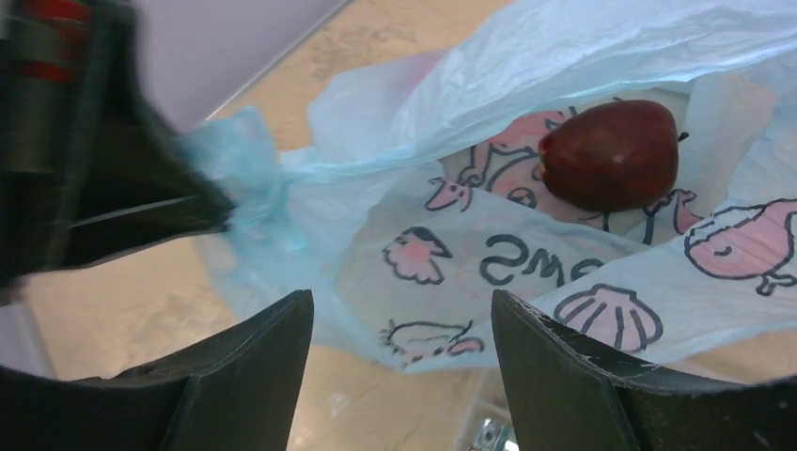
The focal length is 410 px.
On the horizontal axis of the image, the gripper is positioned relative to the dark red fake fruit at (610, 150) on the left.
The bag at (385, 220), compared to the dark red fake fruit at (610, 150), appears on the left side in the image.
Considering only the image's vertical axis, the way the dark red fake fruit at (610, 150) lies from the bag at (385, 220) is up.
